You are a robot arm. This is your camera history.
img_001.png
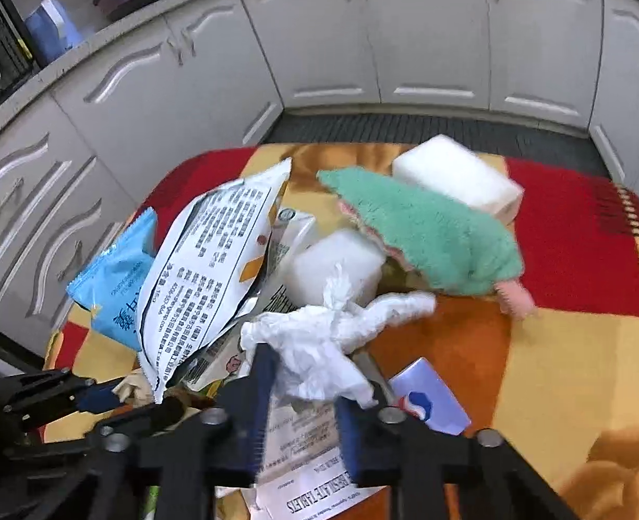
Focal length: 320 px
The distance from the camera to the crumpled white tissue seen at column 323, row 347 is 4.4 inches.
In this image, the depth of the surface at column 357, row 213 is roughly 7.3 inches.
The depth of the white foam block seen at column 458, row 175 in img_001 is 8.2 inches.
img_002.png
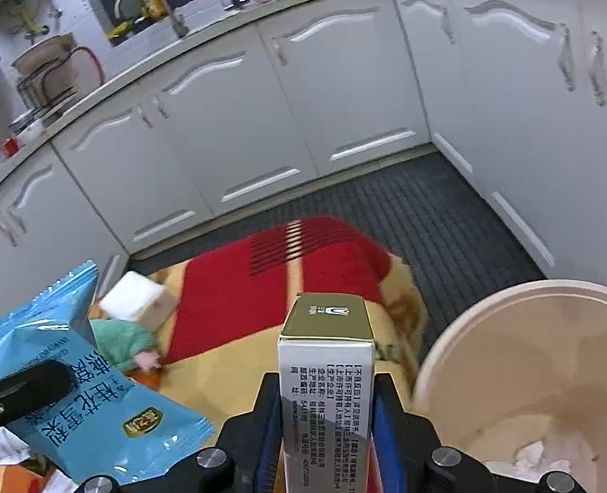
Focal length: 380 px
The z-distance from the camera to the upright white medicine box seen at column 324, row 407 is 3.9 inches.
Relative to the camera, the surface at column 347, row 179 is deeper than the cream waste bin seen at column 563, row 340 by 46.6 inches.
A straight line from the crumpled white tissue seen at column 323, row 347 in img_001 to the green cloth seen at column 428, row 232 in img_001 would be 3.4 inches long.
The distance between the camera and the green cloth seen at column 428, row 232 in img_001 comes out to 6.3 inches.
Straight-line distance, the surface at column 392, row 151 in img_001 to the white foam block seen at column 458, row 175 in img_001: 3.9 inches.
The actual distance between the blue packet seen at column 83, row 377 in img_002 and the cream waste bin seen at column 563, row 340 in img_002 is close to 16.7 inches.
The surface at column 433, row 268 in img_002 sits 39.4 inches from the camera.
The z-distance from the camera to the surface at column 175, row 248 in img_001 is 5.8 inches.
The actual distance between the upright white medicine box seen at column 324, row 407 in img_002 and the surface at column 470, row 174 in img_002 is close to 45.2 inches.
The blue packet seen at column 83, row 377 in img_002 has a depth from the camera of 5.6 inches.
